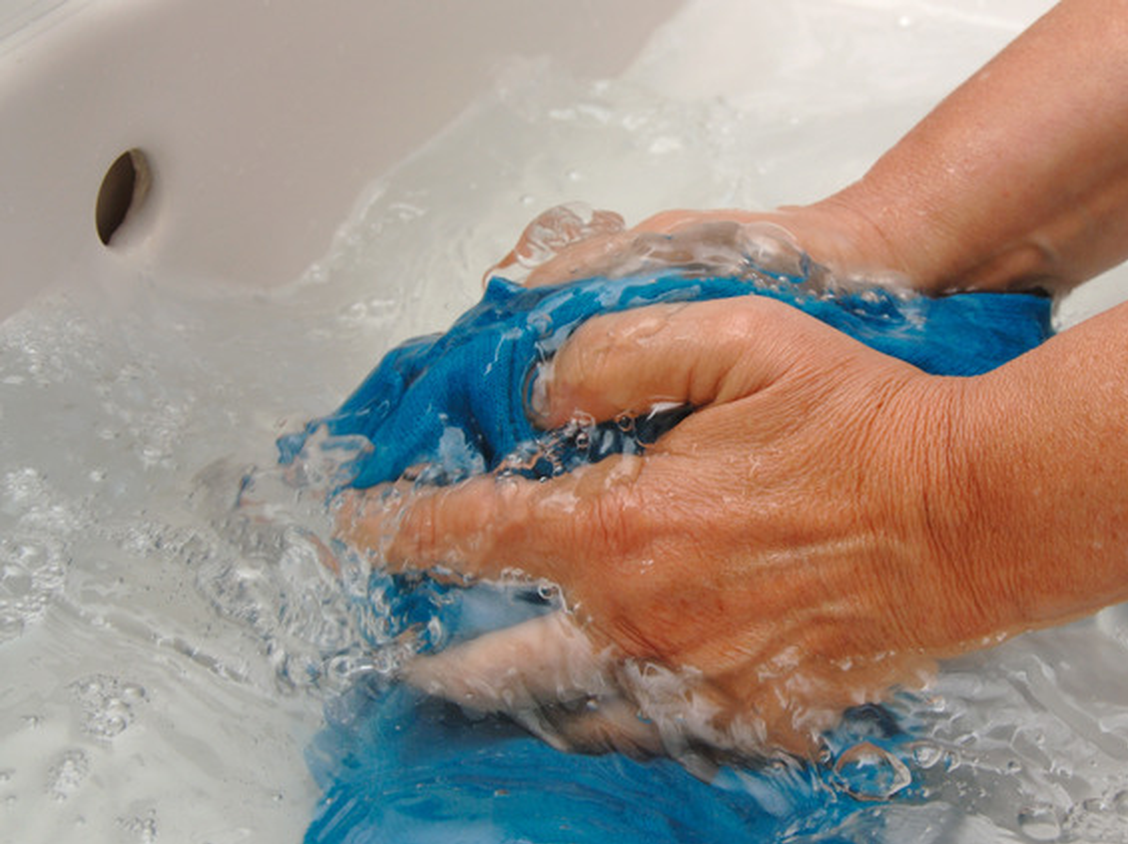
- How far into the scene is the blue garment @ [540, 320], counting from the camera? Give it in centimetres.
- approximately 44.0 centimetres
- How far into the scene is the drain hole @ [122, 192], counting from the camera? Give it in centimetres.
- approximately 54.7 centimetres
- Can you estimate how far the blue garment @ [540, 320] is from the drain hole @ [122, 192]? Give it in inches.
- approximately 7.5 inches
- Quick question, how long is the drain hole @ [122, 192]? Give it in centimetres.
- approximately 3.2 centimetres
